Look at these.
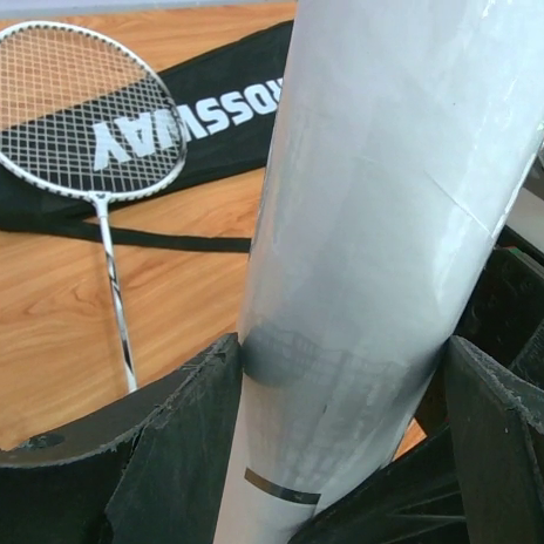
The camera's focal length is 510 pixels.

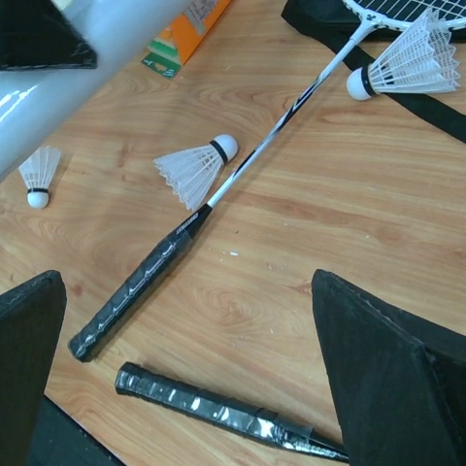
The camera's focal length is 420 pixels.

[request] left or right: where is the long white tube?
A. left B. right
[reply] A
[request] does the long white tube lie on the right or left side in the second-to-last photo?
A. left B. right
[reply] B
